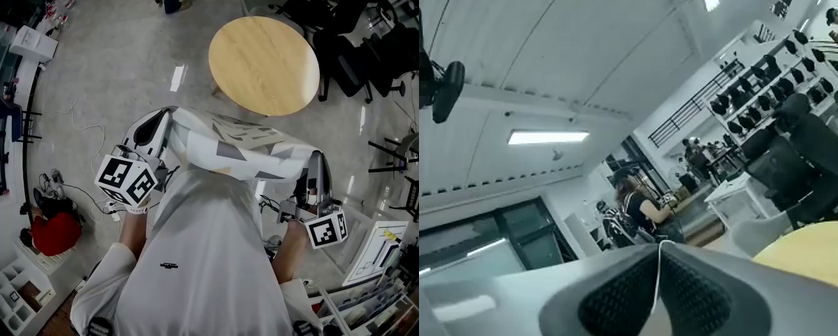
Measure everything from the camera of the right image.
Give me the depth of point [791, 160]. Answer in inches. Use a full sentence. The camera sees point [791, 160] at a depth of 50.9 in.
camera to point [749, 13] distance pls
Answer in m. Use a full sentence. Point [749, 13] sits 2.426 m from the camera.
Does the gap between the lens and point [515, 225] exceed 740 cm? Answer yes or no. No.
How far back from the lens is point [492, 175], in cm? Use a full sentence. Measured from the camera, point [492, 175] is 273.9 cm away.
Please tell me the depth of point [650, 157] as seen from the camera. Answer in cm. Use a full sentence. Relative to the camera, point [650, 157] sits at a depth of 817.8 cm.
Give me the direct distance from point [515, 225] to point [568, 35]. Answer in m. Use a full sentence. The straight-line distance between point [515, 225] and point [568, 35] is 3.255 m.
